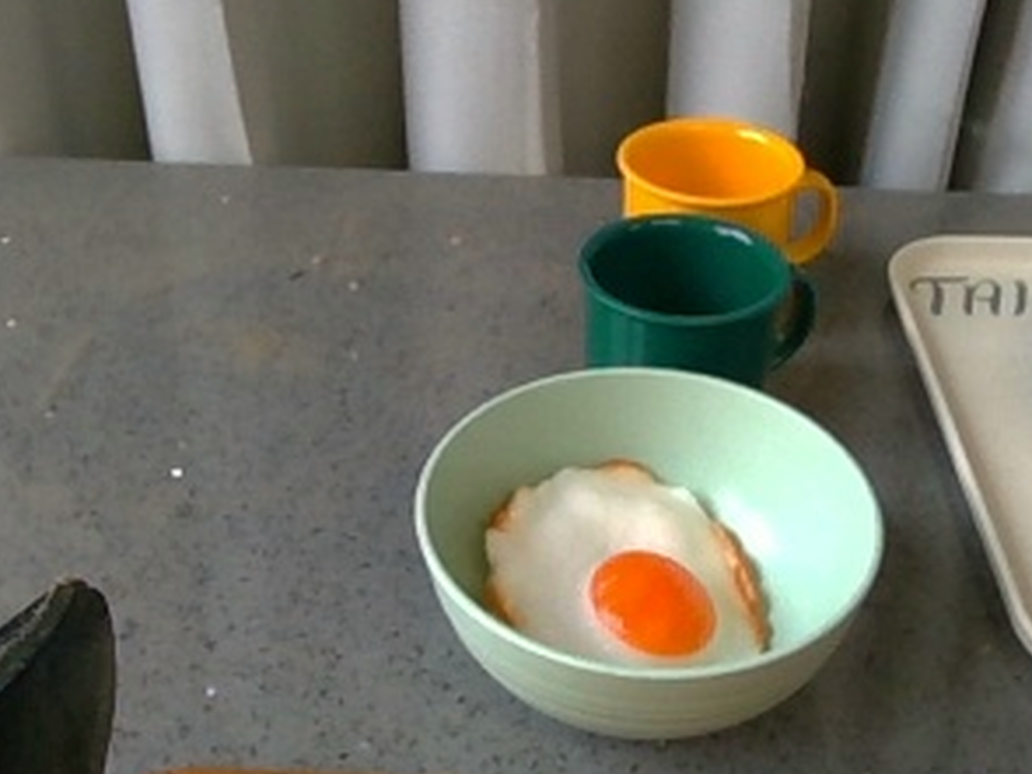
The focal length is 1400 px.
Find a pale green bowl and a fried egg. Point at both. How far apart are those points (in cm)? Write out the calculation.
Pale green bowl: pixel (785, 485), depth: about 43.3 cm
Fried egg: pixel (613, 565), depth: about 41.5 cm
Difference in the image plane: about 5.8 cm
Depth difference = 43.3 - 41.5 = 1.8 cm
Distance = sqrt(difference in the image plane^2 + depth difference^2) = sqrt(5.8^2 + 1.8^2) = 6.1 cm
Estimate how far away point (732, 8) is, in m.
0.643
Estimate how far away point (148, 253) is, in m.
0.631
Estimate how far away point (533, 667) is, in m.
0.353
